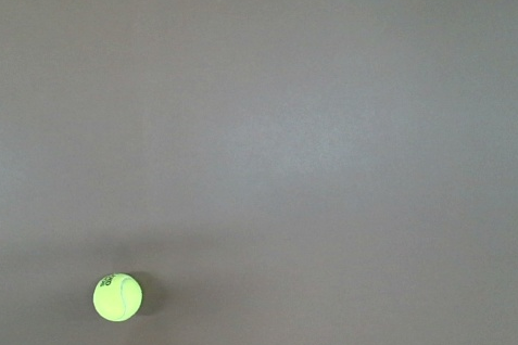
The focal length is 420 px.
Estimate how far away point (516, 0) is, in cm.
58.9
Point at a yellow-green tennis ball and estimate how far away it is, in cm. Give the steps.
Position in the image: (116, 292)
Edges: (93, 297), (141, 297)
Size in pixels = 141 - 93 = 48 px
Actual size ≈ 6.5 cm
Depth = focal length × actual size / size in pixels = 420 × 6.5 / 48 = 56.9 cm
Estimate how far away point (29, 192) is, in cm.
63.4
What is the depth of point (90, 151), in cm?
62.7
